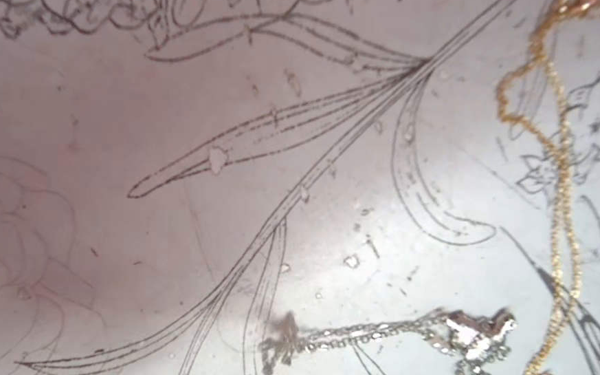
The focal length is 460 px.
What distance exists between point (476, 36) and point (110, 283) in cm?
11.5

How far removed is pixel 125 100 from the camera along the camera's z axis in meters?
0.11

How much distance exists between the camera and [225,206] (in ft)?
0.41

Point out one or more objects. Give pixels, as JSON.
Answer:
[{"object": "silver necklace", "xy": [353, 331]}, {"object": "gold necklace", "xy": [561, 193]}]

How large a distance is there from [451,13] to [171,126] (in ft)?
0.25

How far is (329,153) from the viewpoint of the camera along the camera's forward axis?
12.6 cm

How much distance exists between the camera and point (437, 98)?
0.13 metres

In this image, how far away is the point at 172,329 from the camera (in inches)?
5.04

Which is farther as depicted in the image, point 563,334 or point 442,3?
point 563,334

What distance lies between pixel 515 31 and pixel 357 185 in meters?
0.06

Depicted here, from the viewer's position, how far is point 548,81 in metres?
0.13

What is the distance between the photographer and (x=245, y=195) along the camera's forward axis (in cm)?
12.4

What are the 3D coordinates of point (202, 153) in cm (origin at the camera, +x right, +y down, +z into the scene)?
(-2.6, -0.8, 12.0)

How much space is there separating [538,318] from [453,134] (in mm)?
65

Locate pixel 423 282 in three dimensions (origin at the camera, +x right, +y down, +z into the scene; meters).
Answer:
(0.036, 0.027, 0.139)

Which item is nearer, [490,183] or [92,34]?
[92,34]

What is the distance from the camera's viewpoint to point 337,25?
12.0cm

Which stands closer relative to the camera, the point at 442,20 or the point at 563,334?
the point at 442,20
